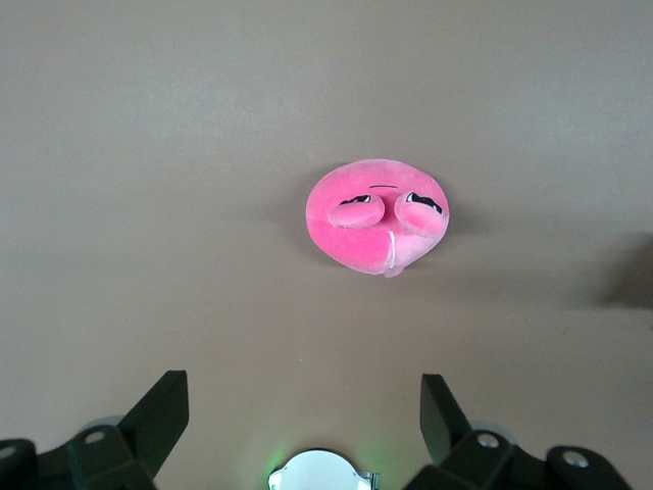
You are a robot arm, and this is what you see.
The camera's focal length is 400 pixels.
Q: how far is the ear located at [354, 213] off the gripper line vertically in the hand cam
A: 3.0 inches up
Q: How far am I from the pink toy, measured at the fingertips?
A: 11.0 inches
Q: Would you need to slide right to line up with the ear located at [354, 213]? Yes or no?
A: yes
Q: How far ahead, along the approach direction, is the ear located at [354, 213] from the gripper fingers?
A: 10.3 inches
